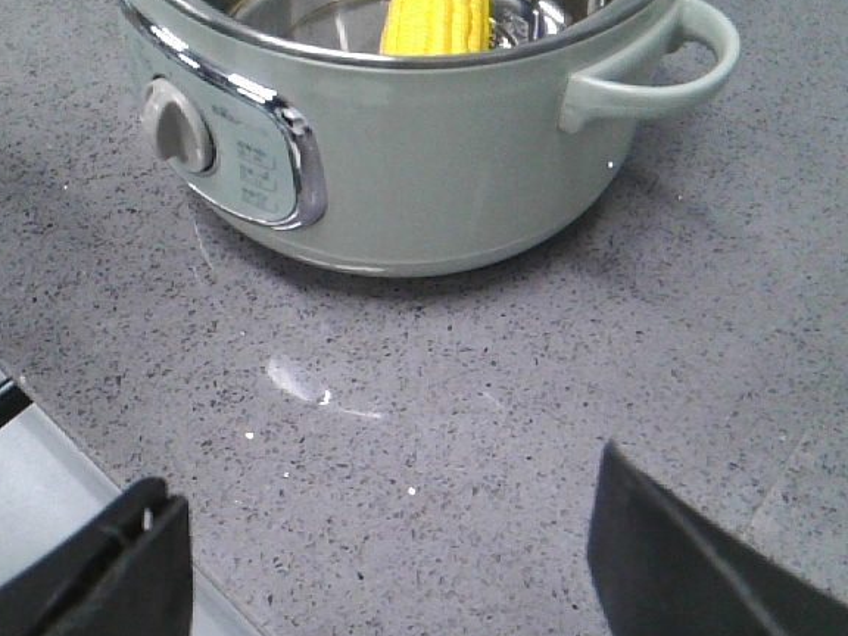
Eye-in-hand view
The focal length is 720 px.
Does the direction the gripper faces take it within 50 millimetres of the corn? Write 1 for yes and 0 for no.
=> 0
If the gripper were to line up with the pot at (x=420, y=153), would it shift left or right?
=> right
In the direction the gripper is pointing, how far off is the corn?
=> 250 millimetres
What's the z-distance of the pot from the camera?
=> 267 millimetres
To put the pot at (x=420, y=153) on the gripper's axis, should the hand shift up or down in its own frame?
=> up
